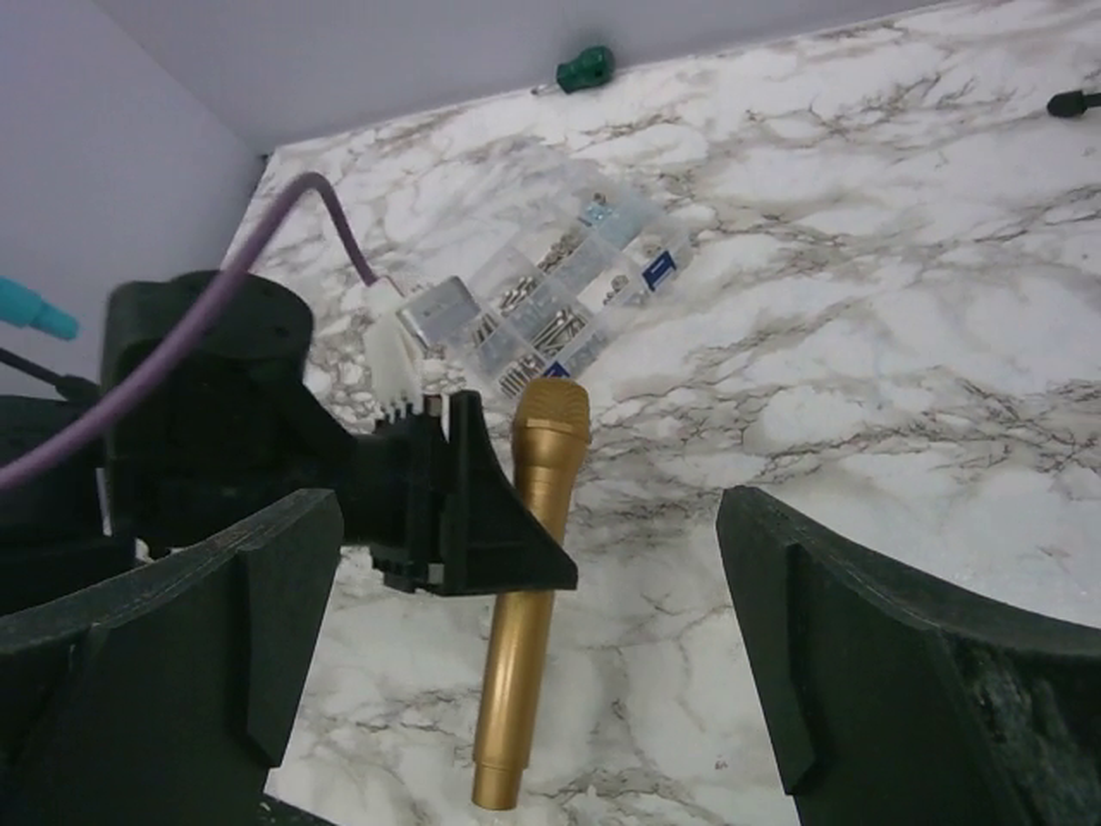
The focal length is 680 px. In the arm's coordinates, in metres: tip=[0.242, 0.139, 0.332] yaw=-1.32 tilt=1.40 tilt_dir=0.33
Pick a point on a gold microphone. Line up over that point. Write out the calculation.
Gold microphone: pixel (553, 412)
Spot straight below the gripper: (766, 682)
Error right in the image ≈ -0.076 m
Error up in the image ≈ 0.133 m
Image right, in the arm's axes = (cos(yaw), sin(yaw)) = (cos(-1.32), sin(-1.32)) = (0.248, -0.969)
Image up, in the arm's axes = (-sin(yaw), cos(yaw)) = (0.969, 0.248)
Move = error right · image right + error up · image up = -0.076 · (0.248, -0.969) + 0.133 · (0.969, 0.248) = (0.110, 0.107) m
New position = tip + move = (0.242, 0.139) + (0.110, 0.107) = (0.352, 0.246) m
Length of the move = √(0.110² + 0.107²) = 0.153 m
Lined up already (within 0.02 m)? 0.153 ≥ 0.02, so no
